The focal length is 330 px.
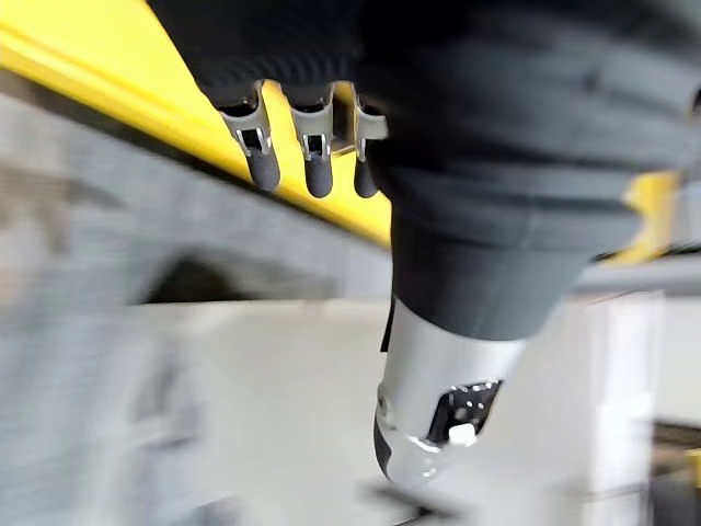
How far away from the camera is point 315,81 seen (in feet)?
0.22

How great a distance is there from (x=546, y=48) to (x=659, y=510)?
26.8cm

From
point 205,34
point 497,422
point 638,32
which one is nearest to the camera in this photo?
point 638,32

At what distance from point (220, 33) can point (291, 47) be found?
0.01m

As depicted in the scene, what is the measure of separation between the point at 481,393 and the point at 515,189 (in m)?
0.05

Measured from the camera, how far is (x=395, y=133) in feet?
0.19

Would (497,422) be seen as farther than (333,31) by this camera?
Yes

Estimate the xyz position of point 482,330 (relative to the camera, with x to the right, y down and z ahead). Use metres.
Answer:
(0.023, 0.011, 0.063)

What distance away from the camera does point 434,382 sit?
0.07m

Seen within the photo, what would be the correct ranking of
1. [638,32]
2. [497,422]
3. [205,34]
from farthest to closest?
[497,422]
[205,34]
[638,32]

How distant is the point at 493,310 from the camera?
0.06m

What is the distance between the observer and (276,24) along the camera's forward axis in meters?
0.06

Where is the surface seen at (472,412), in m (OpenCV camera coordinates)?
(0.027, 0.034, 0.079)

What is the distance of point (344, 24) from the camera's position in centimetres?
5.2

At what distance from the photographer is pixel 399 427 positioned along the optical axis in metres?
0.09

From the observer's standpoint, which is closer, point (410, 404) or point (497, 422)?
point (410, 404)

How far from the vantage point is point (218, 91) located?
0.08 meters

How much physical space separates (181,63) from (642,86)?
0.35 meters

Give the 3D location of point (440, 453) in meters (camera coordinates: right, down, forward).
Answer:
(0.021, 0.047, 0.086)

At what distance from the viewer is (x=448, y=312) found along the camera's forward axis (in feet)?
0.21

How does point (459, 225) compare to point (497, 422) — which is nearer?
point (459, 225)
